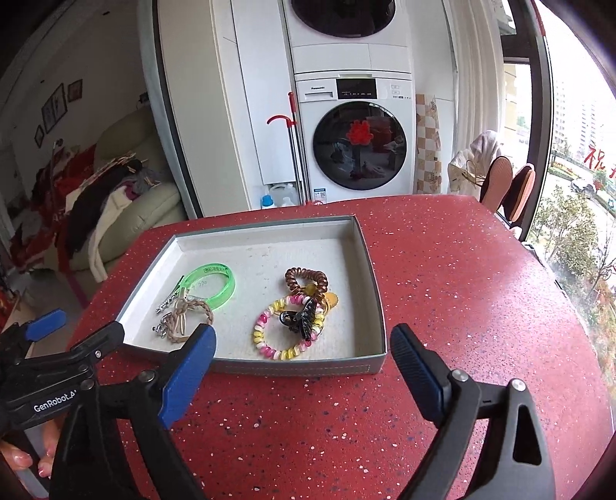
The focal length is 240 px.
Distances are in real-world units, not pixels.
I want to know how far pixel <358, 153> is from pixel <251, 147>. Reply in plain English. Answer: The real-world distance between pixel <358, 153> and pixel <251, 147> is approximately 55.5 cm.
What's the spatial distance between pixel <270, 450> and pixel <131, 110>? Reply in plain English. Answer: From pixel <270, 450> to pixel <131, 110> it is 239.3 cm.
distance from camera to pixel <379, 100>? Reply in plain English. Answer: The estimated depth of pixel <379, 100> from the camera is 91.8 cm.
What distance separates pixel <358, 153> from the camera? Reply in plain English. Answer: The camera sees pixel <358, 153> at a depth of 111.2 cm.
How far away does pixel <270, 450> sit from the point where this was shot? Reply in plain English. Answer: Seen from the camera, pixel <270, 450> lies at a depth of 13.9 cm.
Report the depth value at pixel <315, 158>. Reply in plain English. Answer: The z-distance from the camera to pixel <315, 158> is 115.3 cm.
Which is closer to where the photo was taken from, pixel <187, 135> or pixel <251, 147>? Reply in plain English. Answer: Looking at pixel <187, 135> and pixel <251, 147>, the camera sits closer to pixel <187, 135>.
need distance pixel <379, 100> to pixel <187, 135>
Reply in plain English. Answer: The distance separating pixel <379, 100> and pixel <187, 135> is roughly 91.9 cm.
